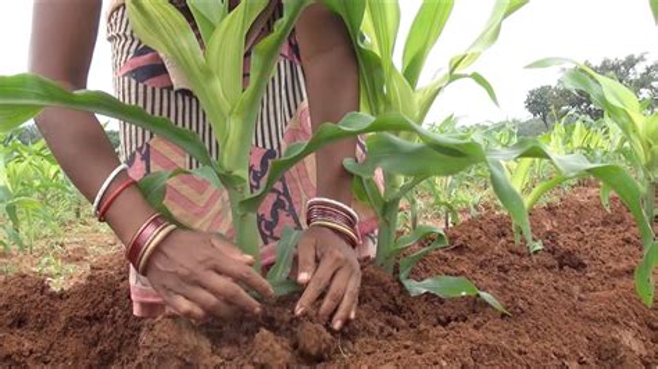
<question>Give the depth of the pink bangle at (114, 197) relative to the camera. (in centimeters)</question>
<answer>127.4 cm</answer>
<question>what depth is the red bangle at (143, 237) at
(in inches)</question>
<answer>49.0 in</answer>
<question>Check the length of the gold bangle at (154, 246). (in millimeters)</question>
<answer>64 mm</answer>
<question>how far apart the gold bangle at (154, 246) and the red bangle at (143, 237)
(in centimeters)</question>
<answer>1.7 cm</answer>
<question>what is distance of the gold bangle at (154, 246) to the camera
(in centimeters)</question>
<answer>123.9 cm</answer>
